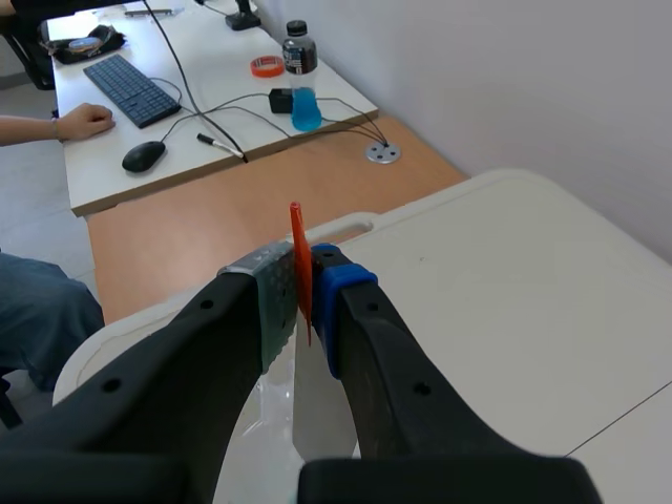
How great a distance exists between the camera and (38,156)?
84.65 inches

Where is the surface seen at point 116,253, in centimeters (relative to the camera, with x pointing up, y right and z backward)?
(-0.7, -39.8, -71.9)

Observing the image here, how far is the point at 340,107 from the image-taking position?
3.238ft

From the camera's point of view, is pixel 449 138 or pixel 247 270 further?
pixel 449 138

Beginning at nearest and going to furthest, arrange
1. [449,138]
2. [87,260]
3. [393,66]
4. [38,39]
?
[449,138], [393,66], [87,260], [38,39]

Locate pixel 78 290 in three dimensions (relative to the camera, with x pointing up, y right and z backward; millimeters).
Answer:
(-96, -626, -965)

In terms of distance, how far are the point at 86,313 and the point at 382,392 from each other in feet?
3.656

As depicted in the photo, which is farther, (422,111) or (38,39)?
(38,39)

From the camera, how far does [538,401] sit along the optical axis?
1.038 feet

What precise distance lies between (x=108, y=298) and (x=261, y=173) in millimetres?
371

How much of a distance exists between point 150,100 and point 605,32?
959mm

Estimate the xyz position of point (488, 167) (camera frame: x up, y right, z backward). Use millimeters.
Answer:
(154, 274, -766)

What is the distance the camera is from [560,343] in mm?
347

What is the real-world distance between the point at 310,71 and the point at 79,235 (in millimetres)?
1452

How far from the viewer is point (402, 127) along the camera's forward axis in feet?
3.098

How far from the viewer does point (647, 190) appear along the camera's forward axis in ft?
1.713

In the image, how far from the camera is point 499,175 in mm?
491

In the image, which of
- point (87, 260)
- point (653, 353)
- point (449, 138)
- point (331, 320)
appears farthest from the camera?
point (87, 260)

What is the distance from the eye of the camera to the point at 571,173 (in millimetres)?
612

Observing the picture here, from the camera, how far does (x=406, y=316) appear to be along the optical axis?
1.217 feet

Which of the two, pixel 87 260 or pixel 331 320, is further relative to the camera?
pixel 87 260

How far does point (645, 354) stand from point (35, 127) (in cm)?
112.2

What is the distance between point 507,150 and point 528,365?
0.475 metres
